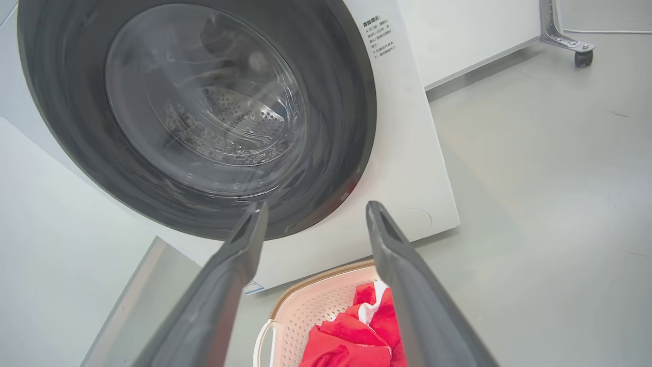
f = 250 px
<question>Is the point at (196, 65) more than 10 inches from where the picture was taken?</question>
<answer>Yes</answer>
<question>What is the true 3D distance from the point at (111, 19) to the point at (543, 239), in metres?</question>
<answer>0.763 metres</answer>
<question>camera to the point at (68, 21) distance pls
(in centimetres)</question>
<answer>27.7 centimetres</answer>
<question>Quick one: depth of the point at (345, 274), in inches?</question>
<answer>18.7 inches</answer>
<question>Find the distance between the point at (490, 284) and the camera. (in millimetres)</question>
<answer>464 millimetres</answer>
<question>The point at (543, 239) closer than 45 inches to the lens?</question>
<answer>Yes</answer>
